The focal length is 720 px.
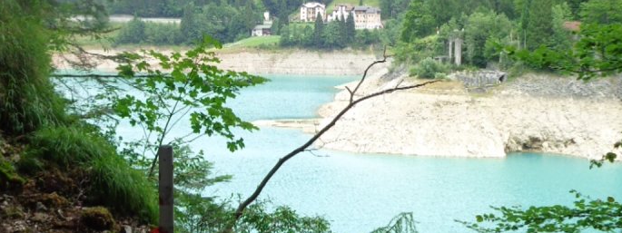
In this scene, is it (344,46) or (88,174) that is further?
(344,46)

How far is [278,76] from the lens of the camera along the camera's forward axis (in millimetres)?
45546

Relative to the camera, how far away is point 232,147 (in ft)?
17.7

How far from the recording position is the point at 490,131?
30.3m

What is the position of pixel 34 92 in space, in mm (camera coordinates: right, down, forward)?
(-2265, -193, 5795)

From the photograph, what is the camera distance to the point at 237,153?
23.1 m

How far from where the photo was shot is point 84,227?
4.54m

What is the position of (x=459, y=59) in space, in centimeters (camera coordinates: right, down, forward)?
(732, -285, 3571)

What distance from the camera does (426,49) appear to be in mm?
32978

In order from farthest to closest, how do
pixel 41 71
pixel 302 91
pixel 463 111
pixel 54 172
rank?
pixel 302 91 → pixel 463 111 → pixel 41 71 → pixel 54 172

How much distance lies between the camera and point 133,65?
7660mm

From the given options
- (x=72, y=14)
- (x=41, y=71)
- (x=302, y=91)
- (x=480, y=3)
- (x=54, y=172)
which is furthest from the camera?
(x=480, y=3)

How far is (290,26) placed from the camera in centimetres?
4637

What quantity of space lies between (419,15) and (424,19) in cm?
96

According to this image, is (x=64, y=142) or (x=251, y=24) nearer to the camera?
(x=64, y=142)

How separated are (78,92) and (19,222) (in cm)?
358

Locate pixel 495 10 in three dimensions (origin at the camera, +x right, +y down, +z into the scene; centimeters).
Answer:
(1330, -770, 5199)

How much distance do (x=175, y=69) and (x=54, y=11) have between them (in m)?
3.52

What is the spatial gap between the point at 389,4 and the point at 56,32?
233 ft

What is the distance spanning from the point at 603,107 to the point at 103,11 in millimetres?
27468

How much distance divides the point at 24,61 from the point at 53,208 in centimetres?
176

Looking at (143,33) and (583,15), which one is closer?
(583,15)

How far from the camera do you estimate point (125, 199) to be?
502cm
